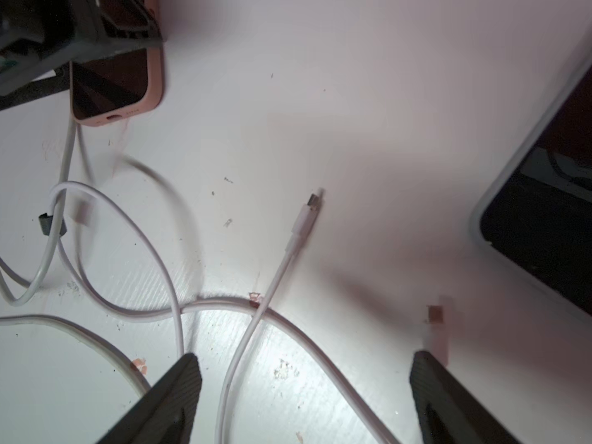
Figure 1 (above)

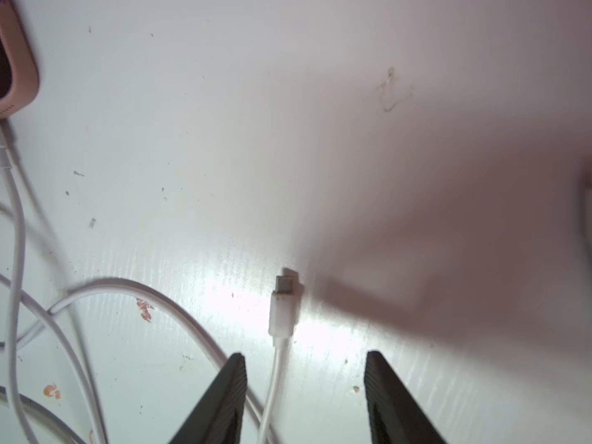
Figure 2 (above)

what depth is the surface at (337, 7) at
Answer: Approximately 0.106 m.
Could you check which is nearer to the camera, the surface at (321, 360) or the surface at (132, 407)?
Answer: The surface at (321, 360).
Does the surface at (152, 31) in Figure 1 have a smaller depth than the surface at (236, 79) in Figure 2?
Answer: No.
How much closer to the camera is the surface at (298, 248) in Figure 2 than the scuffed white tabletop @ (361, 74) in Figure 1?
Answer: 0.029 m.
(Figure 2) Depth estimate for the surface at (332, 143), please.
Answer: Approximately 0.115 m.
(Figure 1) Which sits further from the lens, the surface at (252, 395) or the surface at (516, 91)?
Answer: The surface at (252, 395).
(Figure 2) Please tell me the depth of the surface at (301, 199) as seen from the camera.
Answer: Approximately 0.121 m.
